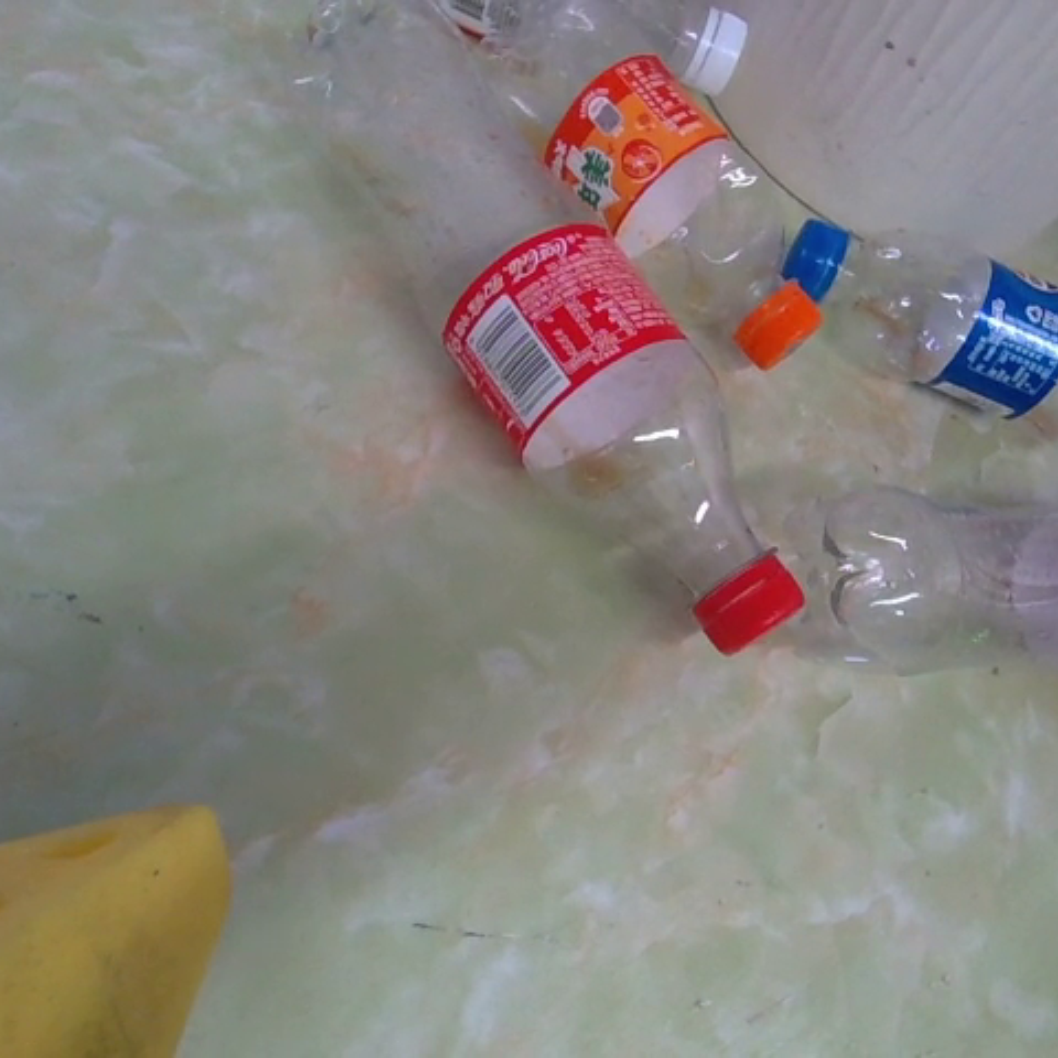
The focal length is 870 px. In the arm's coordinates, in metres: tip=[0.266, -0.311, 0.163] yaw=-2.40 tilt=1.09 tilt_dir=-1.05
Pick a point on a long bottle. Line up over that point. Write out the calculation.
Long bottle: at (567, 347)
Going straight down, the gripper lands at: (420, 927)
Offset right in the picture ≈ 0.008 m
Offset up in the picture ≈ 0.140 m
Picture right, in the arm's axes = (cos(yaw), sin(yaw)) = (cos(-2.40), sin(-2.40)) = (-0.737, -0.675)
Picture up, in the arm's axes = (-sin(yaw), cos(yaw)) = (0.675, -0.737)
Move = offset right × picture right + offset up × picture up = 0.008 × (-0.737, -0.675) + 0.140 × (0.675, -0.737) = (0.089, -0.109) m
New position = tip + move = (0.266, -0.311) + (0.089, -0.109) = (0.355, -0.420) m
Distance to move = √(0.089² + (-0.109)²) = 0.141 m
Lined up before the move (within 0.02 m)? 0.141 ≥ 0.02, so no
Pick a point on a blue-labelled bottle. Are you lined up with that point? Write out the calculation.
Blue-labelled bottle: at (924, 309)
Going straight down, the gripper lands at: (420, 927)
Offset right in the picture ≈ 0.155 m
Offset up in the picture ≈ 0.228 m
Picture right, in the arm's axes = (cos(yaw), sin(yaw)) = (cos(-2.40), sin(-2.40)) = (-0.737, -0.675)
Picture up, in the arm's axes = (-sin(yaw), cos(yaw)) = (0.675, -0.737)
Move = offset right × picture right + offset up × picture up = 0.155 × (-0.737, -0.675) + 0.228 × (0.675, -0.737) = (0.040, -0.273) m
New position = tip + move = (0.266, -0.311) + (0.040, -0.273) = (0.306, -0.584) m
Distance to move = √(0.040² + (-0.273)²) = 0.276 m
Lined up (within 0.02 m)? 0.276 ≥ 0.02, so no
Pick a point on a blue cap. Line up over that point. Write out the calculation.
Blue cap: at (823, 243)
Going straight down, the gripper lands at: (420, 927)
Offset right in the picture ≈ 0.112 m
Offset up in the picture ≈ 0.249 m
Picture right, in the arm's axes = (cos(yaw), sin(yaw)) = (cos(-2.40), sin(-2.40)) = (-0.737, -0.675)
Picture up, in the arm's axes = (-sin(yaw), cos(yaw)) = (0.675, -0.737)
Move = offset right × picture right + offset up × picture up = 0.112 × (-0.737, -0.675) + 0.249 × (0.675, -0.737) = (0.086, -0.259) m
New position = tip + move = (0.266, -0.311) + (0.086, -0.259) = (0.352, -0.570) m
Distance to move = √(0.086² + (-0.259)²) = 0.273 m
Lined up before the move (within 0.02 m)? 0.273 ≥ 0.02, so no
